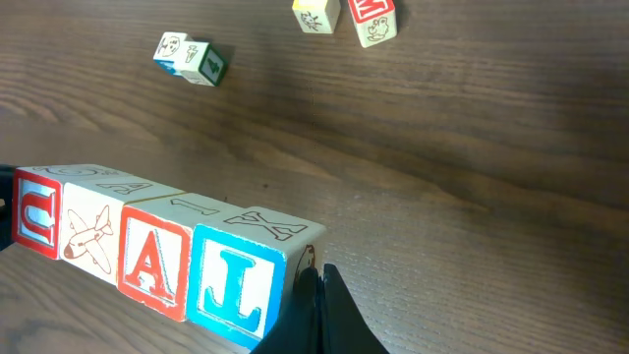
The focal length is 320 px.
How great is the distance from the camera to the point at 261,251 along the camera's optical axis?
3.25 inches

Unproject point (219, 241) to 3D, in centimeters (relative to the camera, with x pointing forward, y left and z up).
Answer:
(8.7, 2.5, -1.8)

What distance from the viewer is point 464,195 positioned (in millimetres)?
214

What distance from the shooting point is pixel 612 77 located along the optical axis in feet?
0.674

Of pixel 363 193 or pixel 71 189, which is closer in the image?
pixel 71 189

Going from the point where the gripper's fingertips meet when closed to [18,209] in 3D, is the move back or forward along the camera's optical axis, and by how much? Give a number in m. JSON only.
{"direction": "forward", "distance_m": 0.028}

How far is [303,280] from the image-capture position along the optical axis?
81 millimetres

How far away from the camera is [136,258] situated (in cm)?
9.8

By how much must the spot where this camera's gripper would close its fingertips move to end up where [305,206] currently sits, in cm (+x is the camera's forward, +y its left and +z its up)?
(15.2, 0.5, 1.1)

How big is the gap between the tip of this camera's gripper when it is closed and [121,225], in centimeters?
6.3

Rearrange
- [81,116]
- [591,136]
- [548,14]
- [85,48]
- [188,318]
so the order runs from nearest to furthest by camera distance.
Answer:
[188,318], [591,136], [548,14], [81,116], [85,48]

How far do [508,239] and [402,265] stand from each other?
0.223ft

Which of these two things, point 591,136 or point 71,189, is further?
point 591,136

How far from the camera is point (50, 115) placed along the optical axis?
375 mm

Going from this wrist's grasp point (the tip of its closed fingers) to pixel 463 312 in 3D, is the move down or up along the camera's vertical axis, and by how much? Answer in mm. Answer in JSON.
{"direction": "down", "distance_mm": 50}

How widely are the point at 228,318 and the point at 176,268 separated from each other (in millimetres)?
21

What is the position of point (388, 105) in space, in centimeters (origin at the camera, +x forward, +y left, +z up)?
(24.8, -6.0, 5.4)

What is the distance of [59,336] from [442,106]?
0.385 metres

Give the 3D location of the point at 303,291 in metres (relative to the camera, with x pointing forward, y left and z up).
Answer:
(0.076, 0.002, -0.027)

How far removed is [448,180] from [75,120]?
394 mm

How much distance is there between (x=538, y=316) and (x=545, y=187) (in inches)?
3.08

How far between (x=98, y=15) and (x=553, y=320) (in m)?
0.544

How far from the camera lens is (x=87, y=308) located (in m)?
0.286

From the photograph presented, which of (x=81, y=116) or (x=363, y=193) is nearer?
(x=363, y=193)

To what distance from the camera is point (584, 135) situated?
7.95 inches

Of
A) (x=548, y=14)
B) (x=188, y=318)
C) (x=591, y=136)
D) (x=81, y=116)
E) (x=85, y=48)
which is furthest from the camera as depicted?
(x=85, y=48)

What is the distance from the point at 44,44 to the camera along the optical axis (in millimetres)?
418
